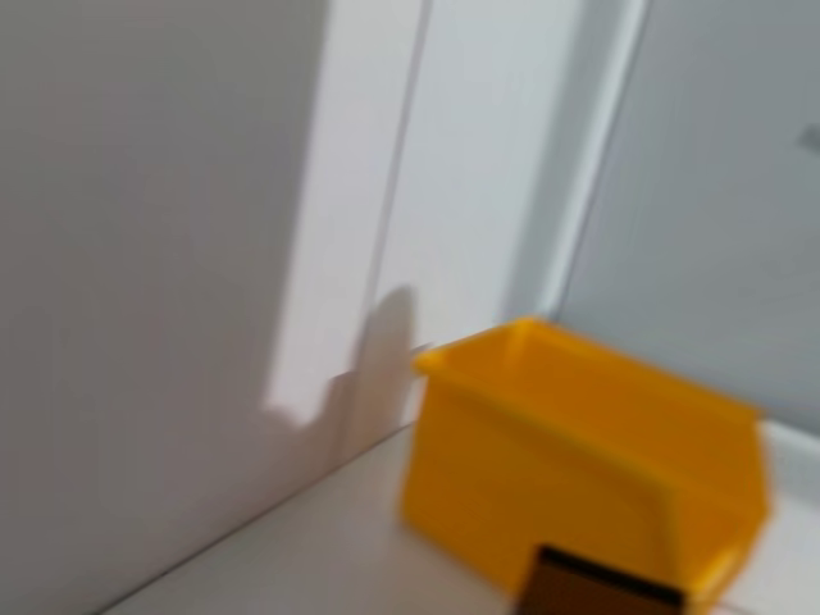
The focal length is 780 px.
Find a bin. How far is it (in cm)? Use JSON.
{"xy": [556, 441], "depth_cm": 43.4}
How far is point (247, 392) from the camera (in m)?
0.443
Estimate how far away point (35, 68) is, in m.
0.279
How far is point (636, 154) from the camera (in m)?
0.820
